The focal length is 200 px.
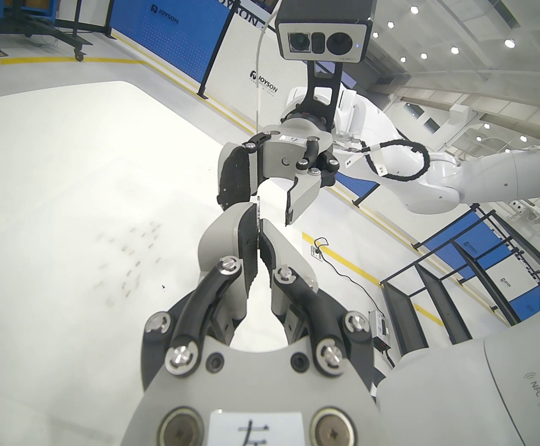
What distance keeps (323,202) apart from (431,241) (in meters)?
2.683

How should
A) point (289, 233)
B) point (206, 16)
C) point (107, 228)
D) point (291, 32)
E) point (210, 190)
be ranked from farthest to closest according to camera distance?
point (206, 16)
point (289, 233)
point (210, 190)
point (107, 228)
point (291, 32)

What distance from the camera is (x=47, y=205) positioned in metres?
0.214

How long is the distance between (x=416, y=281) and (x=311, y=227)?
189.7 cm

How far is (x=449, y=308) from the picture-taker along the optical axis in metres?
1.598

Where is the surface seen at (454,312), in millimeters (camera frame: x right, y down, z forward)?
(1637, 760, 1606)

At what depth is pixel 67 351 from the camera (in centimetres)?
15.5

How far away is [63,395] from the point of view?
0.137 meters

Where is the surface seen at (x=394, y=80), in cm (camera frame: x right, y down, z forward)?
(350.5, -380.0, 509.3)

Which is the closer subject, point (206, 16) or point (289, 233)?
point (289, 233)

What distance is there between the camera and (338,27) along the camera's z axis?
0.127m

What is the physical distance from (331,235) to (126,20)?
380.5 cm

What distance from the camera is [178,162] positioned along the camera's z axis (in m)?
0.403

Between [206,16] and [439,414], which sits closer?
[439,414]

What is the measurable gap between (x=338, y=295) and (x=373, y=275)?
845 millimetres

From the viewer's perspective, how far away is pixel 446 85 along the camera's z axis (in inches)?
166.72

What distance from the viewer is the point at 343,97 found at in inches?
11.89
